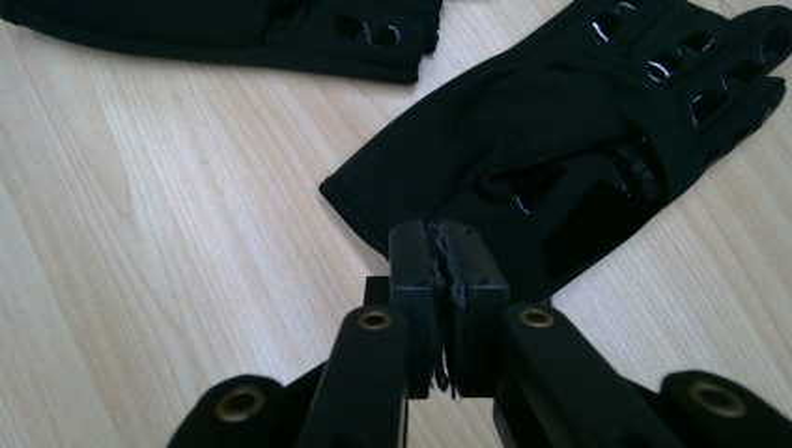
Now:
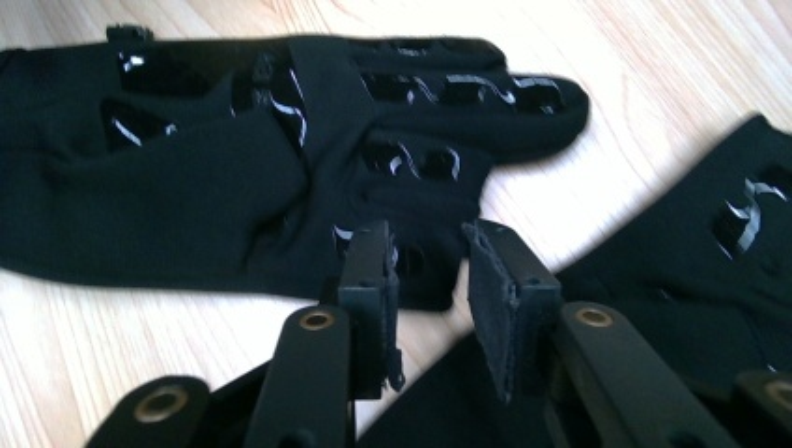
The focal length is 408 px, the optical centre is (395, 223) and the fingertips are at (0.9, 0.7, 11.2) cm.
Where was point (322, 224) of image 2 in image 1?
[323, 10]
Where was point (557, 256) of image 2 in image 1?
[488, 50]
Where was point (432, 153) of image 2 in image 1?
out of view
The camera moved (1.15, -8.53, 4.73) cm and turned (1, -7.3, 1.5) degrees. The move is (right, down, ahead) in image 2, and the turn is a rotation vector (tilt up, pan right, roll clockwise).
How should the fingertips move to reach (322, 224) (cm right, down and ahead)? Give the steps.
Same point in image 1: (323, 10)
Lens distortion: small
With the camera's turn undone = (323, 10) rotated by (-1, 7.3, -1.5) degrees = (371, 23)
Parallax in y = 23 - 224 = -201 px
Pixels from centre = 23 - 223 = -200 px
Depth = (focal length * move down - pixels from centre * move ahead) / parallax = (408 * (-8.53) - (-200) * 4.73) / (-201) = (-3480.24 - (-946)) / (-201) = -2534.24 / (-201) = 12.6 cm
Right of the camera = (x - centre x) * depth / focal length = (322 - 395) * 12.6 / 408 = -2.3 cm
Down from the camera = (y - centre y) * depth / focal length = (224 - 223) * 12.6 / 408 = 0.0 cm
Offset = (right, down, depth) - fingertips = (-2.3, 0.0, 12.6) - (0.9, 0.7, 11.2) = (-3.2, -0.7, 1.4) cm
Between the fingers? no
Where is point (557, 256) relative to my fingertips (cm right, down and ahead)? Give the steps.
Same point in image 1: (488, 50)
Lens distortion: small
With the camera's turn undone = (488, 50) rotated by (-1, 7.3, -1.5) degrees = (539, 49)
Parallax in y = 49 - 256 = -207 px
Pixels from centre = 49 - 223 = -174 px
Depth = (focal length * move down - pixels from centre * move ahead) / parallax = (408 * (-8.53) - (-174) * 4.73) / (-207) = (-3480.24 - (-823.02)) / (-207) = -2657.22 / (-207) = 12.8 cm
Right of the camera = (x - centre x) * depth / focal length = (557 - 395) * 12.8 / 408 = 5.1 cm
Down from the camera = (y - centre y) * depth / focal length = (256 - 223) * 12.8 / 408 = 1.0 cm
Offset = (right, down, depth) - fingertips = (5.1, 1.0, 12.8) - (0.9, 0.7, 11.2) = (4.2, 0.3, 1.6) cm
Between the fingers? maybe
